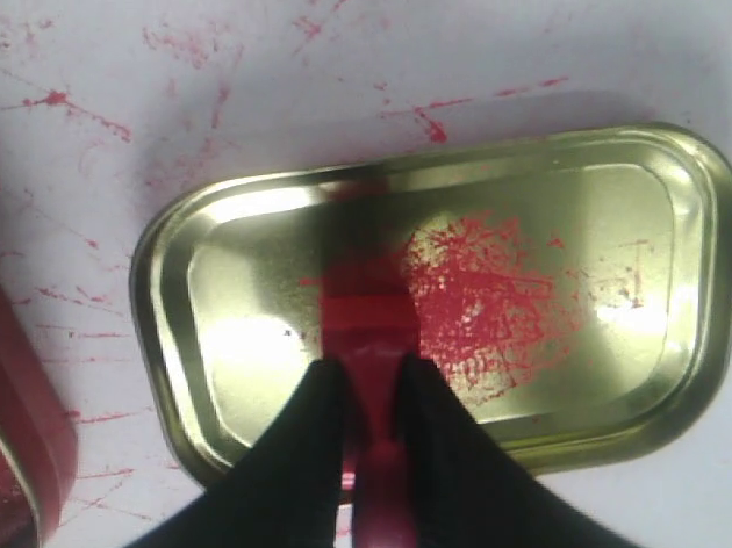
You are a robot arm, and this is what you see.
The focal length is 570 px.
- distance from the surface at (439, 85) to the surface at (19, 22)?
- ~3.3 inches
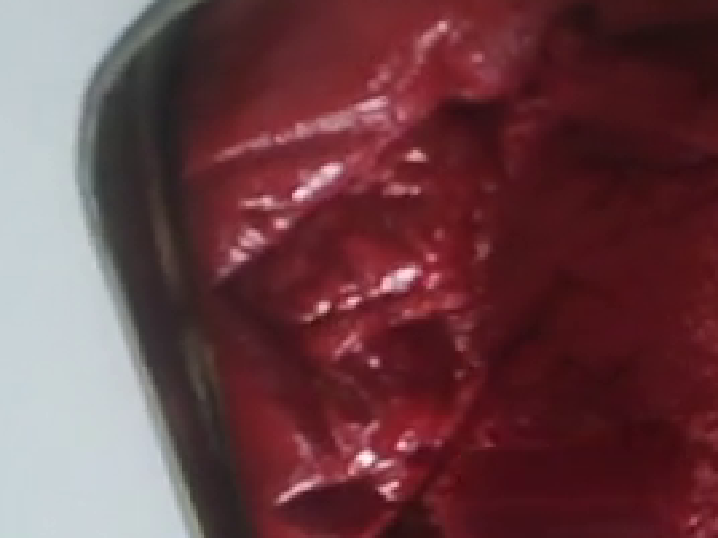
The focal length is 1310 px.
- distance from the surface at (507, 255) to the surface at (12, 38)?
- ~2.3 inches
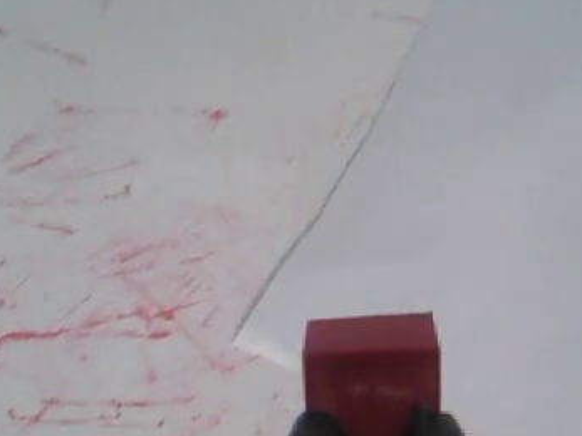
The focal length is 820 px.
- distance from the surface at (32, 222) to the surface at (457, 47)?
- ~4.6 inches
